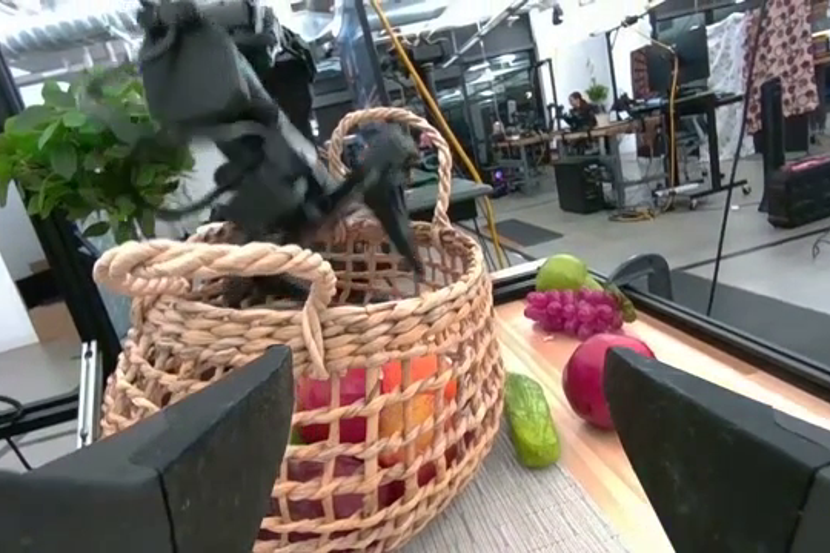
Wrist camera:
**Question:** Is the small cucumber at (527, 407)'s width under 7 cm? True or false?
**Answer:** true

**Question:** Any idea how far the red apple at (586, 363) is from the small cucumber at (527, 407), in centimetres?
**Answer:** Somewhere around 6.3 cm.

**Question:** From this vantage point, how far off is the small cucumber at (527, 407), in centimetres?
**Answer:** 41.5 cm, roughly.

